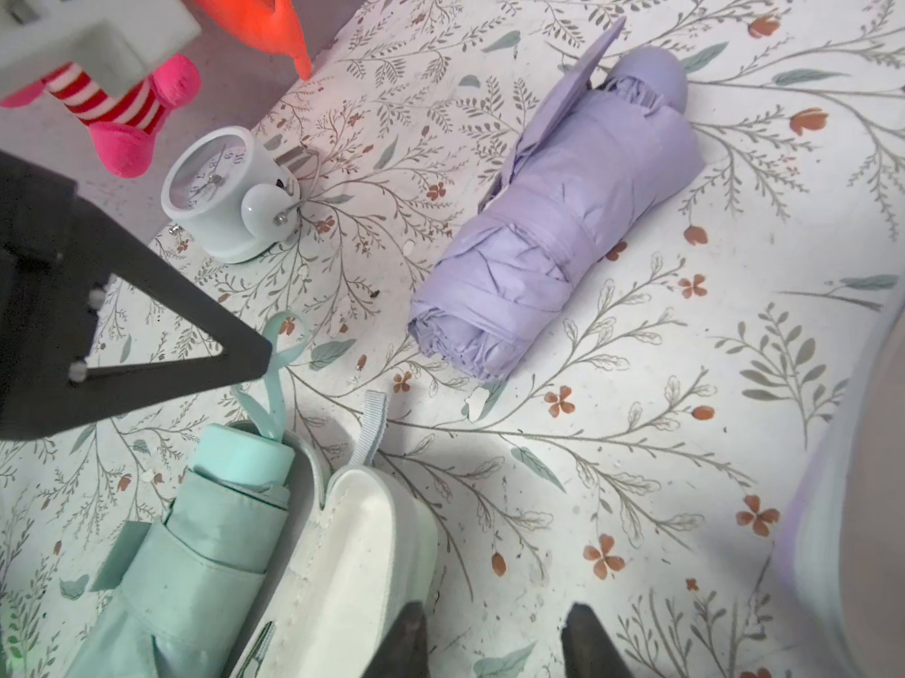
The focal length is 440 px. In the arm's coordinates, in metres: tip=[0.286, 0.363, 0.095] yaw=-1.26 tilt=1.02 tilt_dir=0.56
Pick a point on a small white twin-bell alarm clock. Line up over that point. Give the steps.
Small white twin-bell alarm clock: pixel (229, 193)
Going straight down, the gripper lands at: (577, 637)
Error right in the image ~ -0.201 m
Error up in the image ~ 0.243 m
Image right, in the arm's axes = (cos(yaw), sin(yaw)) = (cos(-1.26), sin(-1.26)) = (0.306, -0.952)
Image up, in the arm's axes = (-sin(yaw), cos(yaw)) = (0.952, 0.306)
Move = error right * image right + error up * image up = -0.201 * (0.306, -0.952) + 0.243 * (0.952, 0.306) = (0.170, 0.266) m
Goal = tip + move = (0.286, 0.363) + (0.170, 0.266) = (0.456, 0.629) m
Length of the move = sqrt(0.170**2 + 0.266**2) = 0.316 m
Lined up to begin with (within 0.02 m)? 0.316 >= 0.02, so no
